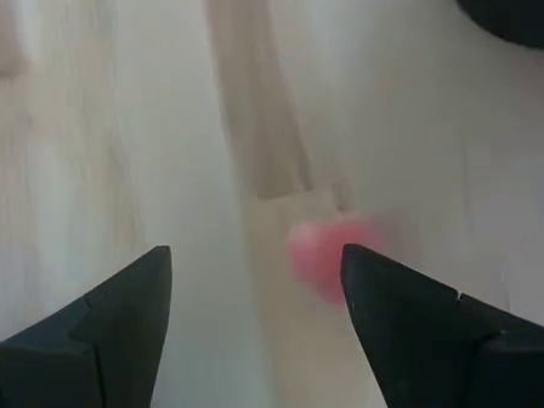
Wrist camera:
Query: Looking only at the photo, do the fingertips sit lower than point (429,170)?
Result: Yes.
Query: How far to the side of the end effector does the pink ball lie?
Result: 0.027 metres to the right.
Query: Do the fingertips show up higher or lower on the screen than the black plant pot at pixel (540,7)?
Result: Lower.
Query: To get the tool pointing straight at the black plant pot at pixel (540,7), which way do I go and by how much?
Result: 0.089 metres to the right, 0.066 metres up.
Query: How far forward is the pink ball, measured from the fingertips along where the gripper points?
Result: ~0.040 metres.
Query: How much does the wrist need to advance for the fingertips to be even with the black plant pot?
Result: ~0.038 metres.
